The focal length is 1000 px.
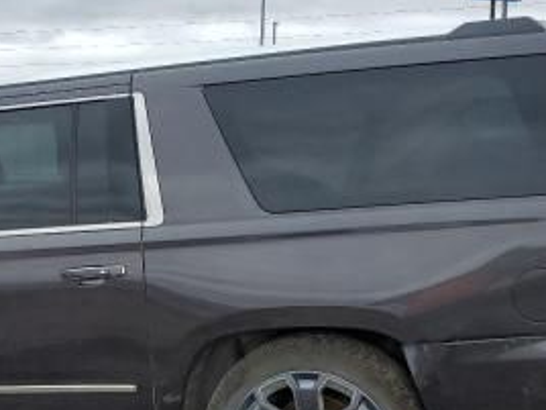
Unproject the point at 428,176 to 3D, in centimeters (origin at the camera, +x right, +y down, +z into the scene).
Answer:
(55, -10, 373)

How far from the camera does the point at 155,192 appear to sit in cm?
395

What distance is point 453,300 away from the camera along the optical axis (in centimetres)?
363

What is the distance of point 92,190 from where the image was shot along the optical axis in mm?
4033

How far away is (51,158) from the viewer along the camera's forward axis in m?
4.12

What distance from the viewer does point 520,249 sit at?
358 centimetres

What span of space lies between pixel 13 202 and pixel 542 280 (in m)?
2.10

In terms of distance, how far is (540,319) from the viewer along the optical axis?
358 centimetres

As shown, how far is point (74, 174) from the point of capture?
4.07 metres

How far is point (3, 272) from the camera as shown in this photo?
4.03m

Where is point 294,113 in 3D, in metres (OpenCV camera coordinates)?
(0.08, -0.35, 3.90)

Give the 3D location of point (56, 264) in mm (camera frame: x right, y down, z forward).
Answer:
(-874, 234, 3965)

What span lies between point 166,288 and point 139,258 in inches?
6.5

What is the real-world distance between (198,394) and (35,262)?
0.86 meters

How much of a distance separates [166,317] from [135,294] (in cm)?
15

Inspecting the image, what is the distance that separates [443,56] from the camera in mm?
3795

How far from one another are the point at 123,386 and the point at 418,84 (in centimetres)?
162

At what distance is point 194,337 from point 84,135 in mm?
959
